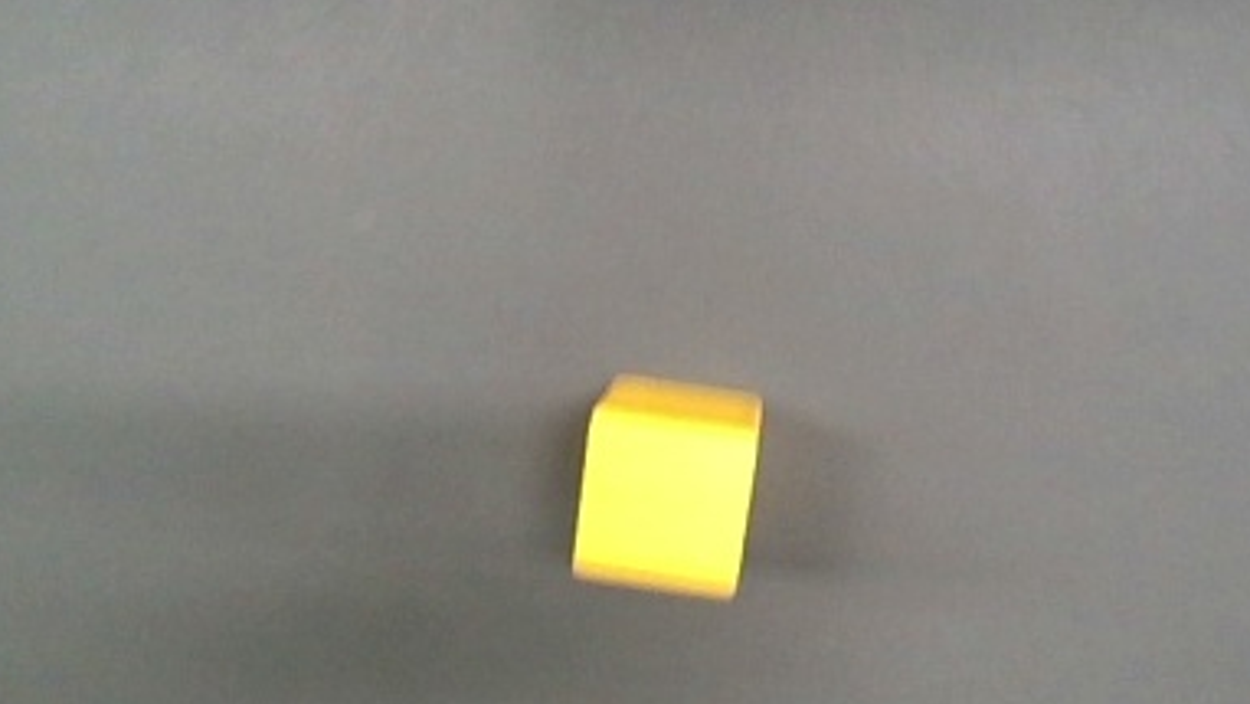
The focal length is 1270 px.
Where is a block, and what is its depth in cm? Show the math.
Position in the image: (672, 443)
Edge pixels: (652, 587), (681, 386)
Span in pixels = sqrt((681 - 652)^2 + (587 - 386)^2) = 203 px
Physical span ≈ 6.5 cm
Depth = focal length * physical span / span in pixels = 1270 * 6.5 / 203 = 40.7 cm
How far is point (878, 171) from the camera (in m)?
0.412
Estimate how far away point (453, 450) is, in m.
0.427
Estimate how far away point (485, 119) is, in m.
0.411
